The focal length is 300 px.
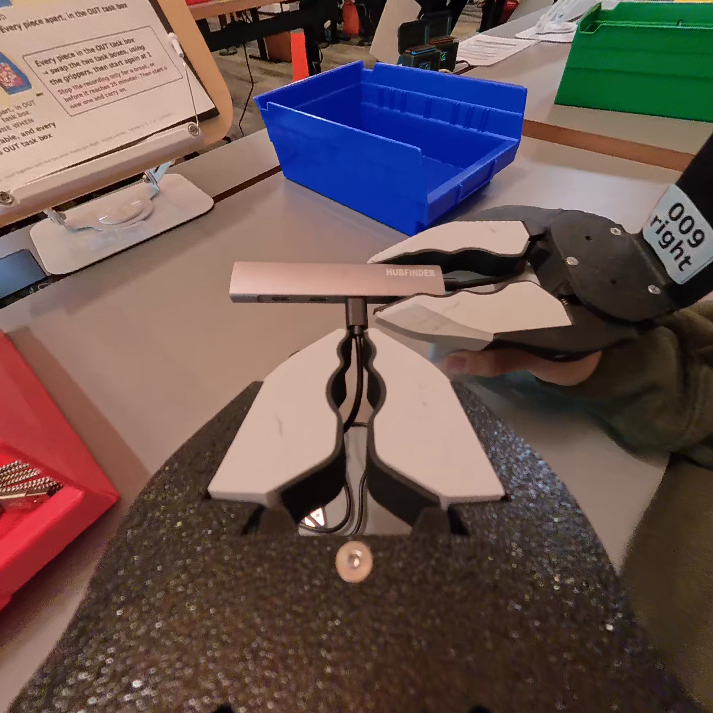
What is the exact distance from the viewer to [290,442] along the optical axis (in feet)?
0.243

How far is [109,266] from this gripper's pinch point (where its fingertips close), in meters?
0.402

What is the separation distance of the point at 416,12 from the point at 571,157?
326.1 centimetres

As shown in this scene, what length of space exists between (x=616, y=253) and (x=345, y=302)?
148 millimetres

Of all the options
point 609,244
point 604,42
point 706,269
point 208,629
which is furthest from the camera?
point 604,42

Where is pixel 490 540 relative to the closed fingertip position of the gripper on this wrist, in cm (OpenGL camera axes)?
(2.5, -4.5, 8.8)

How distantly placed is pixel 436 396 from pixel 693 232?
0.508 feet

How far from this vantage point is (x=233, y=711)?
0.036 meters

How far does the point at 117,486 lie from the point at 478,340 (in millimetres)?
268

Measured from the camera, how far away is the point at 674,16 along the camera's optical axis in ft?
1.745

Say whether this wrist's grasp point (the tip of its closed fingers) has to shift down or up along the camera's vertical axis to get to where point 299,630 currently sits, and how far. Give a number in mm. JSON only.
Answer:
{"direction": "down", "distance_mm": 49}

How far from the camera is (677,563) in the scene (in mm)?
157

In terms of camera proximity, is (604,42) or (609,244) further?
(604,42)

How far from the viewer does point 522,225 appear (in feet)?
0.555

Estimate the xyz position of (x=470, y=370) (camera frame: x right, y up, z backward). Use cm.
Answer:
(6.6, -0.8, -17.4)

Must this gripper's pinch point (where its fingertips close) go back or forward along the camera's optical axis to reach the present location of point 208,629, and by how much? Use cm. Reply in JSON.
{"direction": "back", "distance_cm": 10.1}

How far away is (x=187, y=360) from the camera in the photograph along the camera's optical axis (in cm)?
28.4

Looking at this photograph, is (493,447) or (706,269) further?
(706,269)

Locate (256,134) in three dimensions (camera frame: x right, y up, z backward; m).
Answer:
(-0.199, 0.442, -0.595)

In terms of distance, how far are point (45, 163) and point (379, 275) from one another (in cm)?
35.6

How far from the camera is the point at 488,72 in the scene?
687 millimetres

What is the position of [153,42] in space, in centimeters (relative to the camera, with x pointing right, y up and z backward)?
(-21.5, 33.4, -31.8)

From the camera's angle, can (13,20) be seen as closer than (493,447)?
No

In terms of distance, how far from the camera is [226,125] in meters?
0.378

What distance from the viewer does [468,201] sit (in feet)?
1.349

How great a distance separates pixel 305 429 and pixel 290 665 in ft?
0.145

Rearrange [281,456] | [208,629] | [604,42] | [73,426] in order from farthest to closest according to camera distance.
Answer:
1. [604,42]
2. [73,426]
3. [281,456]
4. [208,629]
